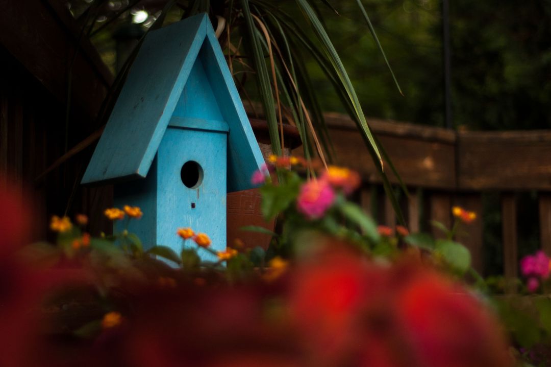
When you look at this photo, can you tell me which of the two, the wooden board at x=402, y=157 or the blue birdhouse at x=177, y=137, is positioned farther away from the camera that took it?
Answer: The wooden board
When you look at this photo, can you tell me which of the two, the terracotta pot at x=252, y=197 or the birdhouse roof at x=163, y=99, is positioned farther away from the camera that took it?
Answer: The terracotta pot
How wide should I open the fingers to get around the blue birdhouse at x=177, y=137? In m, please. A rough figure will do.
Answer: 0.20 m
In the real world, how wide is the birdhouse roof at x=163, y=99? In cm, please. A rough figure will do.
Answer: 21 cm
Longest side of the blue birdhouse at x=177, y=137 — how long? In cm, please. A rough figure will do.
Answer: 29 cm
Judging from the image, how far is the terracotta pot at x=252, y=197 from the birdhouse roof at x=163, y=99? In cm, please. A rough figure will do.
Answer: 26 cm
